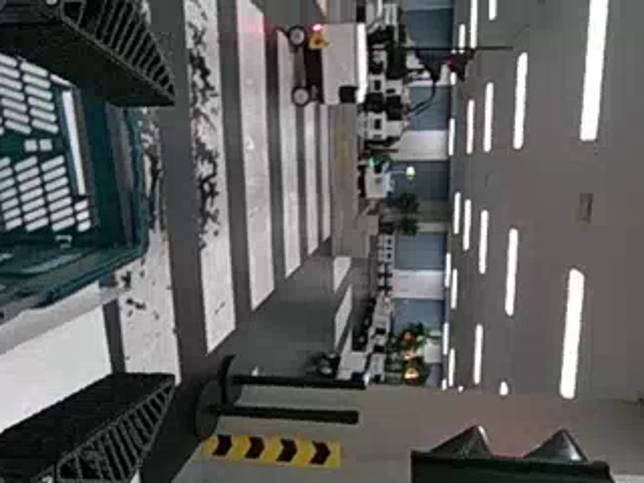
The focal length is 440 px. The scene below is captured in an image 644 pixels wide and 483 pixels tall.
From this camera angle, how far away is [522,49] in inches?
229.55

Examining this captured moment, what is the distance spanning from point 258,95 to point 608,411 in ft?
10.653

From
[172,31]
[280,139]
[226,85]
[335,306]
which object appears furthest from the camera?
[335,306]

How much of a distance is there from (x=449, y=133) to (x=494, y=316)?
7.647m

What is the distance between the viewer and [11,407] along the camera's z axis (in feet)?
1.481

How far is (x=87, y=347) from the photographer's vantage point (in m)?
0.553

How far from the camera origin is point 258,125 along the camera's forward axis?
3393 millimetres

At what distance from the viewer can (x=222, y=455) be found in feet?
8.184

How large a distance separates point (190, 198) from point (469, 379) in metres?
8.553

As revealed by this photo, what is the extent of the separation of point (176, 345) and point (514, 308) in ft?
16.905

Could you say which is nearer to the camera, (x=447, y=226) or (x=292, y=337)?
(x=292, y=337)

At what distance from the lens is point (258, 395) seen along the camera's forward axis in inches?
120.66

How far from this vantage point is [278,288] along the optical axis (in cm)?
398.6

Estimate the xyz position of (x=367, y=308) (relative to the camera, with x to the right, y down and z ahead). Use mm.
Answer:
(1310, 1931, 12483)

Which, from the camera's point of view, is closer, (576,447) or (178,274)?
(576,447)

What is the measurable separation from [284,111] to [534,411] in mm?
3172

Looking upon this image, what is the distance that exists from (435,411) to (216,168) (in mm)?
2060

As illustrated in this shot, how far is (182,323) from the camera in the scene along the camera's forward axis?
228.3cm

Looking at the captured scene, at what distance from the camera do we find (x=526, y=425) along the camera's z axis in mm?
2565

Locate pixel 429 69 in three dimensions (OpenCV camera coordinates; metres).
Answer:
(1.514, -2.419, 6.025)

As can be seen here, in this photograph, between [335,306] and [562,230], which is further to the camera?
[335,306]

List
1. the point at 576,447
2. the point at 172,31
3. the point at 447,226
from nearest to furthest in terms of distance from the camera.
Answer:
the point at 576,447
the point at 172,31
the point at 447,226

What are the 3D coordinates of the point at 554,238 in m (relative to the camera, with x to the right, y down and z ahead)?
(2.459, -0.032, 4.479)
